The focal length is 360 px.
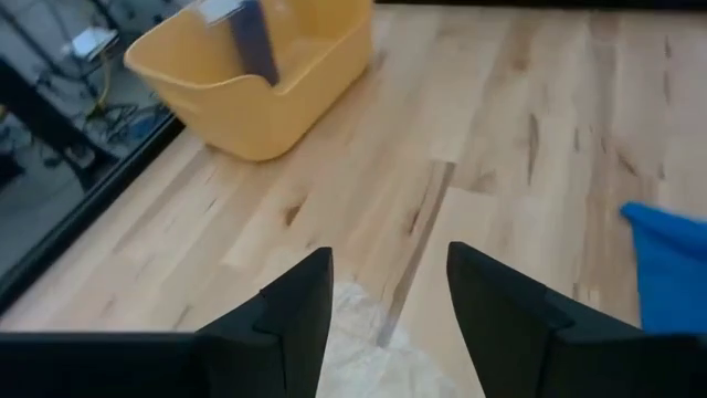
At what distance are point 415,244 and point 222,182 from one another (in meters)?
0.230

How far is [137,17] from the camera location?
2.848m

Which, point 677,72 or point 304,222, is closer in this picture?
point 304,222

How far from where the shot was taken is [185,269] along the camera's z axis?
343mm

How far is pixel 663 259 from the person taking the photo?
273 millimetres

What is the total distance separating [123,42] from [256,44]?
2.842 metres

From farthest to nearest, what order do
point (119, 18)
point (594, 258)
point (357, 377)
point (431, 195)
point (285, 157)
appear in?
point (119, 18)
point (285, 157)
point (431, 195)
point (594, 258)
point (357, 377)

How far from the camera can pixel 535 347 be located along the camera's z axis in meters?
0.063

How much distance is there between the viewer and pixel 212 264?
13.44 inches

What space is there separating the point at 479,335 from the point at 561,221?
0.270m

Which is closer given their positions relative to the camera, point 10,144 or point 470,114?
point 470,114

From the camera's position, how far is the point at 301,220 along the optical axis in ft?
1.165

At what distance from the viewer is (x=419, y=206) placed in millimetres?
342

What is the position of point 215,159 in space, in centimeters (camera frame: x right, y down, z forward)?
(-17.0, -5.1, 43.2)

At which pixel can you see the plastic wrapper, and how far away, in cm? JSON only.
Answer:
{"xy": [354, 325], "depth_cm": 28.4}

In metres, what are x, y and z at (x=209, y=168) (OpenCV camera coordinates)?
(-0.175, -0.040, 0.425)

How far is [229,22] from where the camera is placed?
1.427ft

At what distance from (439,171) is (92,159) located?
2003mm
